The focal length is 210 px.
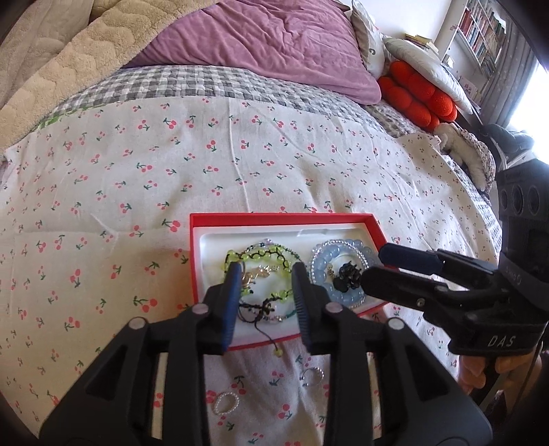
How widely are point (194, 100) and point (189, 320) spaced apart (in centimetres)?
27.6

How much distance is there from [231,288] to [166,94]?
0.291m

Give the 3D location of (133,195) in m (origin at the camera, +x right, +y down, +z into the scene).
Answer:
(-0.132, -0.021, 0.182)

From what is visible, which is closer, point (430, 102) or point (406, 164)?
point (406, 164)

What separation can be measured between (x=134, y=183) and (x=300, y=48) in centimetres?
54.9

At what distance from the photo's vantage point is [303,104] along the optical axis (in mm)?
358

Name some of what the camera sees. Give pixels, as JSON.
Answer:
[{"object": "green bracelet", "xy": [260, 256]}]

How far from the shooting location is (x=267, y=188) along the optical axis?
0.796 ft

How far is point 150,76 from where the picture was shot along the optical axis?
10.80 inches

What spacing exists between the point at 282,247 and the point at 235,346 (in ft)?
0.284

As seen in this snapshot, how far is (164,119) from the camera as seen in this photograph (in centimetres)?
23.2

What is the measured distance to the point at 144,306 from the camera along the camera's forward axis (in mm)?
131

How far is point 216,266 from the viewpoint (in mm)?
140

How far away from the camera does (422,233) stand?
291mm

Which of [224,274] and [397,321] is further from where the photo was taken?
[224,274]

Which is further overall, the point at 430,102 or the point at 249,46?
the point at 430,102

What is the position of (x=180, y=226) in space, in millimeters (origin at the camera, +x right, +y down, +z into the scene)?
(-77, 10, 182)

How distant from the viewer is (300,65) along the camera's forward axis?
460 mm
